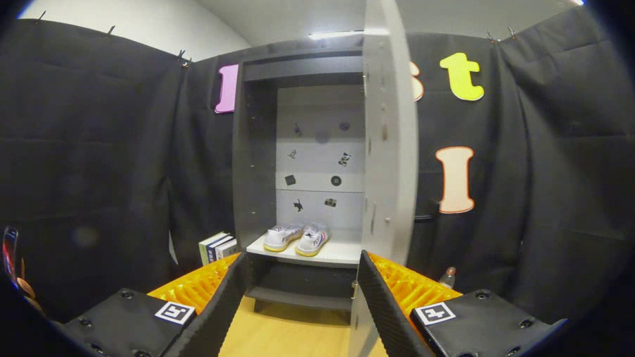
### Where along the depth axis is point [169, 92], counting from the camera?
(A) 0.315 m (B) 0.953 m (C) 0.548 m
(B) 0.953 m

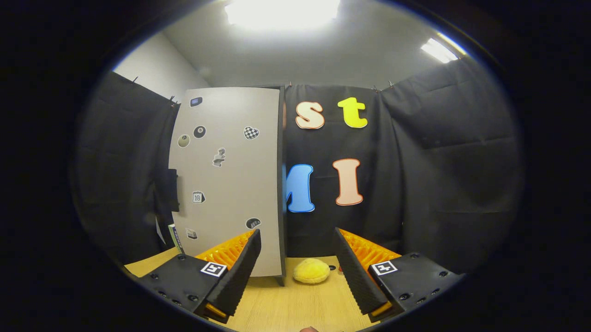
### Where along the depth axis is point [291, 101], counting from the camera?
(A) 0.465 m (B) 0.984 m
(B) 0.984 m

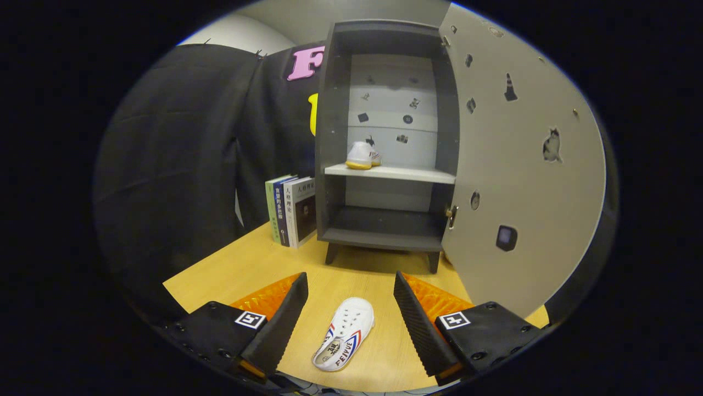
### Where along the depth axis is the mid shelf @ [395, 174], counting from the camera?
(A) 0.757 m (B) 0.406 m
(B) 0.406 m

